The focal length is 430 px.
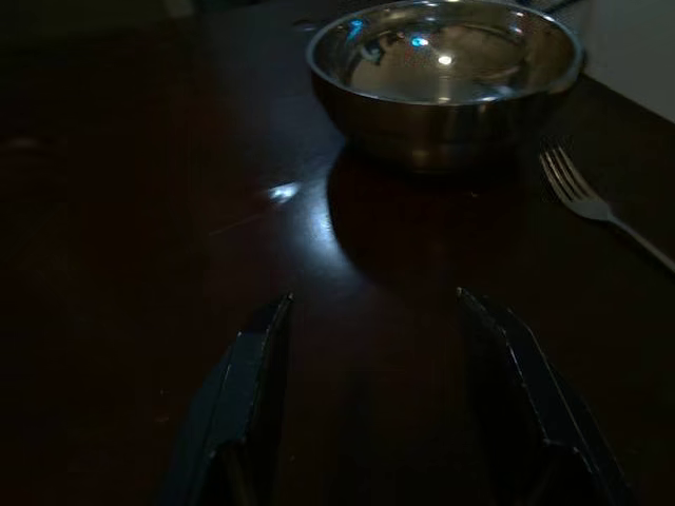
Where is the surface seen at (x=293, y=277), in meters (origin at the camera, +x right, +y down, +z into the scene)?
(-0.026, 0.014, 0.237)

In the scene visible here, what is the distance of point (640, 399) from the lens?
17.9cm

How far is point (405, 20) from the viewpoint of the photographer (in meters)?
0.318

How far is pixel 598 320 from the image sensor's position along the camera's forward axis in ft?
0.674

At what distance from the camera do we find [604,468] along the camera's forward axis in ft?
0.202

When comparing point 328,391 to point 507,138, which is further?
point 507,138

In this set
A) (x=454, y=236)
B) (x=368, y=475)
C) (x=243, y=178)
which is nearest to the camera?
(x=368, y=475)

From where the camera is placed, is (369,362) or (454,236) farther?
(454,236)

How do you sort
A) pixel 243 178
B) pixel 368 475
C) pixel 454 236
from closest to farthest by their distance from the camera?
pixel 368 475
pixel 454 236
pixel 243 178

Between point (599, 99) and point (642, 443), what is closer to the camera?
point (642, 443)

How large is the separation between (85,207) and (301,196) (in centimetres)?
14.9

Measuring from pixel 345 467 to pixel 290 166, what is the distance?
0.679 feet

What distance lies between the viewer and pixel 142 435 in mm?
183

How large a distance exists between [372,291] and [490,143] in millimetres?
107

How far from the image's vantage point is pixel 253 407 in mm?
70

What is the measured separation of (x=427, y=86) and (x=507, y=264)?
5.89 inches

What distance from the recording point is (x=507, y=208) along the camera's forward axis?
0.865 ft

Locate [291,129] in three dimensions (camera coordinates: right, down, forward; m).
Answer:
(-0.039, -0.099, 0.344)

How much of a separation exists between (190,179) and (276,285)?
4.87 inches

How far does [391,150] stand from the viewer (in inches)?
9.94

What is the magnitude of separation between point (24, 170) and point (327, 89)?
25.4cm

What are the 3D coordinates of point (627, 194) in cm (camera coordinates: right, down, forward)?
(17.7, -3.6, 26.3)

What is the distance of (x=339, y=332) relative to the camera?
0.211 meters
